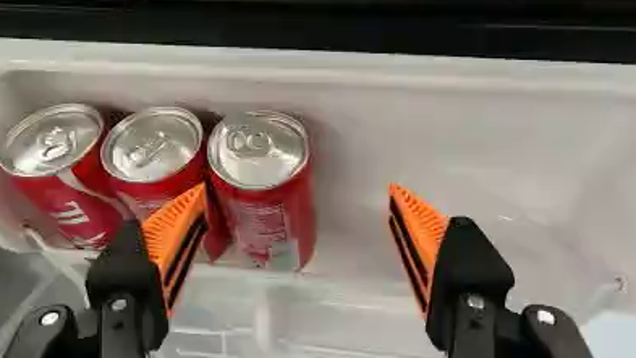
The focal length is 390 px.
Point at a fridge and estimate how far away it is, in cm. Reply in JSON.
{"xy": [572, 112], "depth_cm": 19.4}
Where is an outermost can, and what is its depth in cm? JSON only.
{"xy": [154, 151], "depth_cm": 20.3}
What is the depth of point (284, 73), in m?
0.19
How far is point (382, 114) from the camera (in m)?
0.21
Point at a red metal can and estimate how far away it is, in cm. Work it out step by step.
Location: (258, 151)
Endpoints: (217, 195), (309, 187)
Size in pixels = √((309 − 217)² + (195 − 187)²) = 92 px
Physical size ≈ 4.7 cm
Depth = focal length × physical size ÷ size in pixels = 390 × 4.7 ÷ 92 = 19.9 cm
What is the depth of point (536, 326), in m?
0.11
